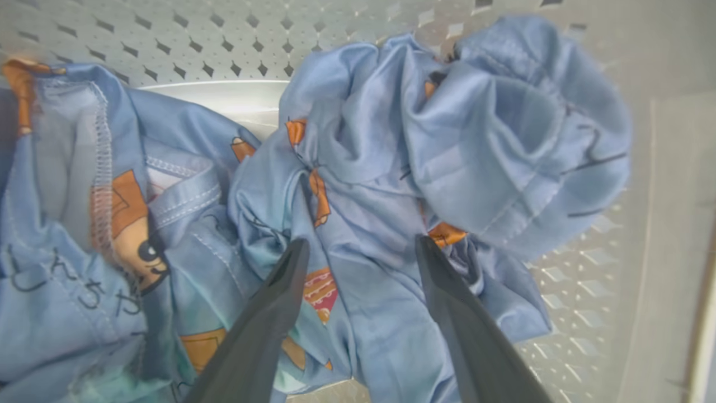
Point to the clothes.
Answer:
(391,168)

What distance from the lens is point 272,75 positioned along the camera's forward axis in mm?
148

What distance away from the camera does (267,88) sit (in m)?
0.147

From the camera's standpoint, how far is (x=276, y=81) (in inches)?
5.86

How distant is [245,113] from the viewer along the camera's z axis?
0.476 feet
